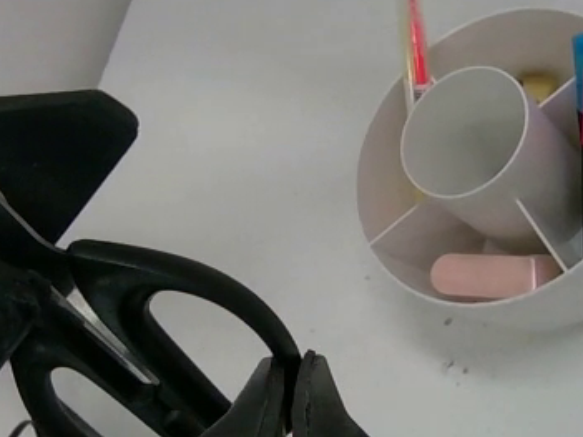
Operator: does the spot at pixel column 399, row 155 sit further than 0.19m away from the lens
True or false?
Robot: true
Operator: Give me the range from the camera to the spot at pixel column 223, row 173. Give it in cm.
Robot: 57.8cm
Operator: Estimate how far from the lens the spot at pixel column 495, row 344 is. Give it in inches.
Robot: 14.6in
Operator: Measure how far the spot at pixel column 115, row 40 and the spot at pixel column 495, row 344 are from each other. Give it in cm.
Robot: 61.0cm
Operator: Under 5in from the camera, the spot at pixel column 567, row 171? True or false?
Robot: false
